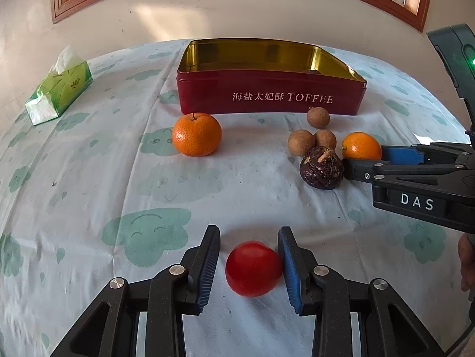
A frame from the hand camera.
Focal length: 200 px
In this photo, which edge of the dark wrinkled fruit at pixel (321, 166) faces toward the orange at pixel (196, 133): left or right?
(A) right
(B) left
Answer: B
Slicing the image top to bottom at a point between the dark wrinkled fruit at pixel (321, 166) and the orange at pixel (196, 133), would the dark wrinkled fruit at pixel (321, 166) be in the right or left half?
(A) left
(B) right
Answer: B
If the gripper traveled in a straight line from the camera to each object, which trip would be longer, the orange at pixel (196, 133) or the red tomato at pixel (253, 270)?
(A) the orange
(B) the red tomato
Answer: A
